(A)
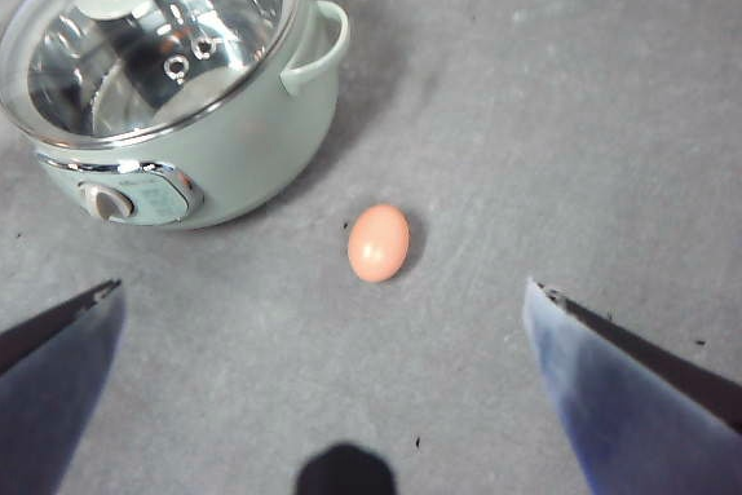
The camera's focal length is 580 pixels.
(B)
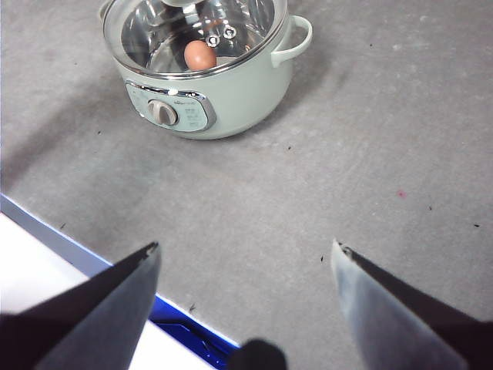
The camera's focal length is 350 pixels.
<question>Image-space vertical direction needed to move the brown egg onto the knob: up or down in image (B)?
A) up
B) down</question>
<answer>B</answer>
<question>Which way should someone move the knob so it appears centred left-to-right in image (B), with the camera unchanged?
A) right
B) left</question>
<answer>A</answer>
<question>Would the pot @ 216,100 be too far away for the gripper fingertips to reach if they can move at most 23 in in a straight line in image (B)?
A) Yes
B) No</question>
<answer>B</answer>
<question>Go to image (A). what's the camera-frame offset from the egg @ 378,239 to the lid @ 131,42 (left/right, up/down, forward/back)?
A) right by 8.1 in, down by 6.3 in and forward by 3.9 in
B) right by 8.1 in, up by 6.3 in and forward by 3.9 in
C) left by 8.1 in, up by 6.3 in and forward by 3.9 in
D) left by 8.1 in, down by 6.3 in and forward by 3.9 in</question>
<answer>C</answer>
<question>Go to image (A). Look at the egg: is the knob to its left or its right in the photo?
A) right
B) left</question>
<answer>B</answer>
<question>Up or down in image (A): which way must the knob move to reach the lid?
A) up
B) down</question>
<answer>A</answer>
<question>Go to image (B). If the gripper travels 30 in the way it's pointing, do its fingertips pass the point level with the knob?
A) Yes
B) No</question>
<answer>A</answer>
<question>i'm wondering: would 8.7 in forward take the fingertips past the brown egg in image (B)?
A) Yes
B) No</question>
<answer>B</answer>
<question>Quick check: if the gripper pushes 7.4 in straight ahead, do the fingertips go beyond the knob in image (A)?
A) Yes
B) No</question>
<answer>B</answer>
